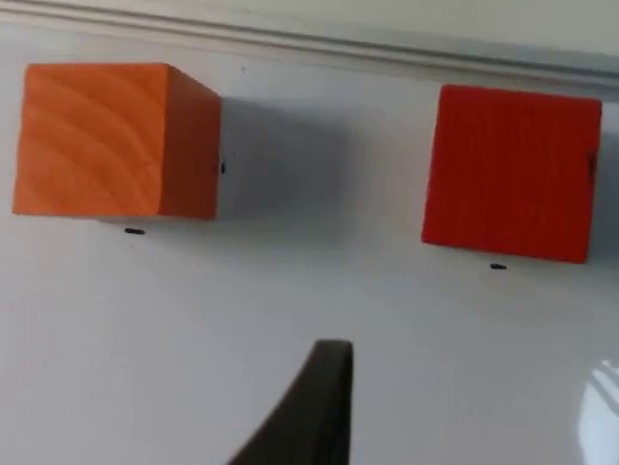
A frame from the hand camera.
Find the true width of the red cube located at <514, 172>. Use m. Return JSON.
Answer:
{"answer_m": 0.045}
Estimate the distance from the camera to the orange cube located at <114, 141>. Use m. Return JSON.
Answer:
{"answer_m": 0.219}
